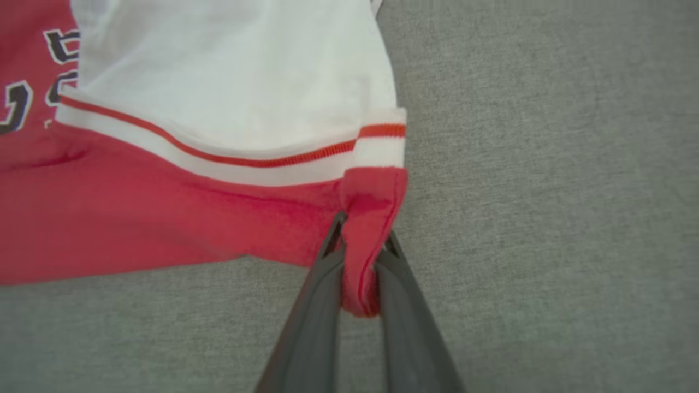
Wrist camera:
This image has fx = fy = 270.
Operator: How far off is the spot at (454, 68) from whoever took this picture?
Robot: Somewhere near 123 millimeters.
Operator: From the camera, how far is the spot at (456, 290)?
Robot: Looks like 102 millimeters.
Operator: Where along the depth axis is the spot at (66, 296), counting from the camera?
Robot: 116 millimeters, roughly.
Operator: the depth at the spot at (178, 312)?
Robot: Roughly 110 millimeters.
